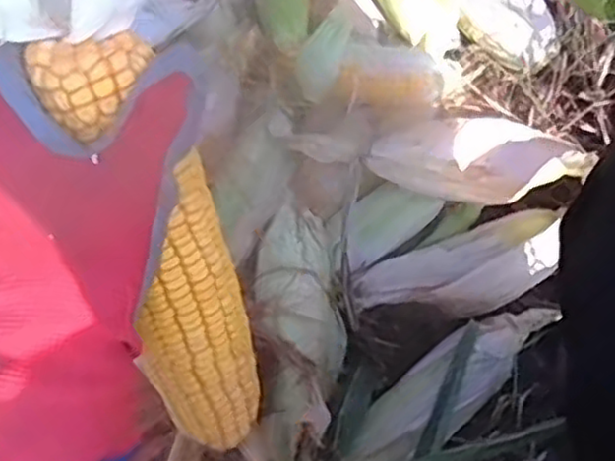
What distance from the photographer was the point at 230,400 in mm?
342

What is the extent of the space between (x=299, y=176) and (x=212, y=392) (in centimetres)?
39.4

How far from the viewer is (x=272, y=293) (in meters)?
0.653

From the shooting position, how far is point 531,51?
2.487 ft

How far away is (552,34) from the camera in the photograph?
75.2 cm

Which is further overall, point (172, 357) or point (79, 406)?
point (172, 357)

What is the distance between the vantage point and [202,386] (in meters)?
0.329

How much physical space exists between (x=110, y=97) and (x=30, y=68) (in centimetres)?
3.1

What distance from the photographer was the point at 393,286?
2.301 ft

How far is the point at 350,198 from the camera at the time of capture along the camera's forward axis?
69.3 centimetres

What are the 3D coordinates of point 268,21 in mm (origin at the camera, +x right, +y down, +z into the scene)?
(-40, -213, 728)

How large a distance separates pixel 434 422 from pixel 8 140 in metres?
0.506

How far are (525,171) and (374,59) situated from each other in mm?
192

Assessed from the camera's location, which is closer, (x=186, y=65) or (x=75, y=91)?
(x=75, y=91)

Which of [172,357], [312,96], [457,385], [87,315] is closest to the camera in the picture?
[87,315]

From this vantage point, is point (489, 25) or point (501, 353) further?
point (489, 25)

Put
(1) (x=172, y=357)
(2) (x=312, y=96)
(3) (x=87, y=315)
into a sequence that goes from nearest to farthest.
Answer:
(3) (x=87, y=315) < (1) (x=172, y=357) < (2) (x=312, y=96)

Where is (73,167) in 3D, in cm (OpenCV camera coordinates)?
(-7.8, -2.1, 24.3)

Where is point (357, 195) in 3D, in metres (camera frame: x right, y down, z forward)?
(0.048, -0.034, 0.690)

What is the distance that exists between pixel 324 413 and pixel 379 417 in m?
0.067

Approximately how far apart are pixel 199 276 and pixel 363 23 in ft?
1.778

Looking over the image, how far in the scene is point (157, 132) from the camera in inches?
9.71

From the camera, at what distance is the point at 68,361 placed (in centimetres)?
23.6
